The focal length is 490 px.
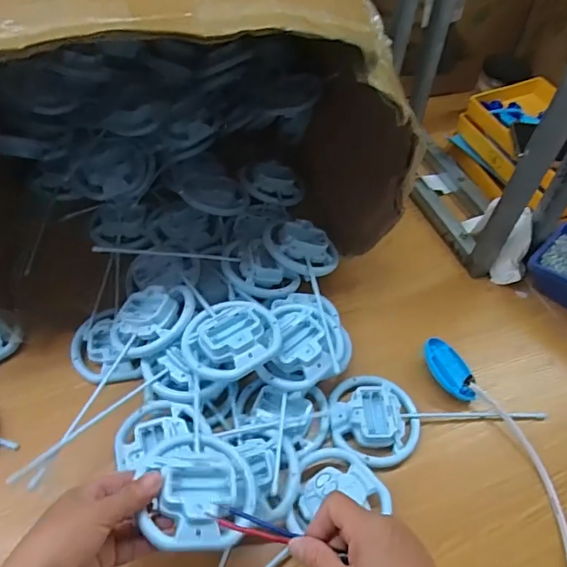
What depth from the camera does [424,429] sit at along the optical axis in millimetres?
549

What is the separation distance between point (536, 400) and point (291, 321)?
0.967ft

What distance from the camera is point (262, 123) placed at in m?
0.80

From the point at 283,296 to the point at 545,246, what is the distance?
0.36 meters

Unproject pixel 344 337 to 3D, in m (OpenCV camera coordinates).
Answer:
(0.070, 0.062, 0.568)

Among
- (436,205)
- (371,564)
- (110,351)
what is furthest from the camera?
(436,205)

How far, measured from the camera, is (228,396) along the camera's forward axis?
55.3 cm

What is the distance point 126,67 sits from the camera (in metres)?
0.75

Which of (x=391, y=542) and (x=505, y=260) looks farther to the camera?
(x=505, y=260)

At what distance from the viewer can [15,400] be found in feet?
1.89

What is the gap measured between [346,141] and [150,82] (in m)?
0.32

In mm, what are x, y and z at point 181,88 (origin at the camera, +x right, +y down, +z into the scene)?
(-161, -308, 779)

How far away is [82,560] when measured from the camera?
351 millimetres

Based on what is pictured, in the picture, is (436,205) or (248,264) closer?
(248,264)

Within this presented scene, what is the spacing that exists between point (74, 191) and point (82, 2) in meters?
0.36

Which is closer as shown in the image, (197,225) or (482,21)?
(197,225)

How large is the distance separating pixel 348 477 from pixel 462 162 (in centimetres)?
54.3

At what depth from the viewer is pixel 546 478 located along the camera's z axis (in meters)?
0.51

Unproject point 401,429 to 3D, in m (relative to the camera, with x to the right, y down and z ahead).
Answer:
(0.126, 0.156, 0.530)

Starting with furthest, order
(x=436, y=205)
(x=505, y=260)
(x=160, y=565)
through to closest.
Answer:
(x=436, y=205) > (x=505, y=260) > (x=160, y=565)

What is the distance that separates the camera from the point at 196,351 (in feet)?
1.72

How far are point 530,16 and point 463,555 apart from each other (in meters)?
0.90

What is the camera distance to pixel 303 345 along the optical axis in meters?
0.53
